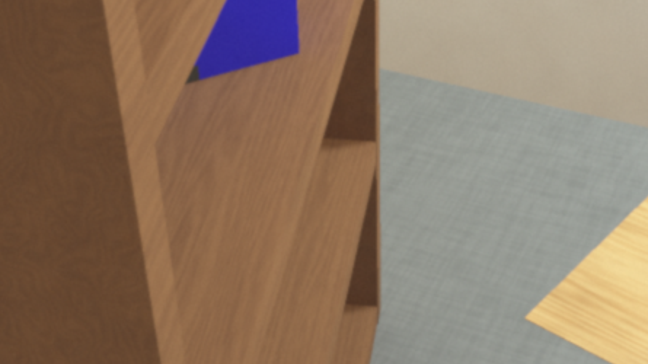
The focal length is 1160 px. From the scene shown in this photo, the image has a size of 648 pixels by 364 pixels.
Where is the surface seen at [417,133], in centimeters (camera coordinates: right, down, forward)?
(8.6, -4.5, 106.9)

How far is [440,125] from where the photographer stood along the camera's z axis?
107.7 cm

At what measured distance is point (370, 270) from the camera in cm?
83.9

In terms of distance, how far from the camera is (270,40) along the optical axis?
1.844 ft

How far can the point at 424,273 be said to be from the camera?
0.91m

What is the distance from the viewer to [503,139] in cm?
105.7

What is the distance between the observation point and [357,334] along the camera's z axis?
2.747ft

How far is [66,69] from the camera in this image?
25.4 centimetres

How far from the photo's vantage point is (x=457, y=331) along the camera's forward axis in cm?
86.1

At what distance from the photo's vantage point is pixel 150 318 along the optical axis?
29.6 centimetres
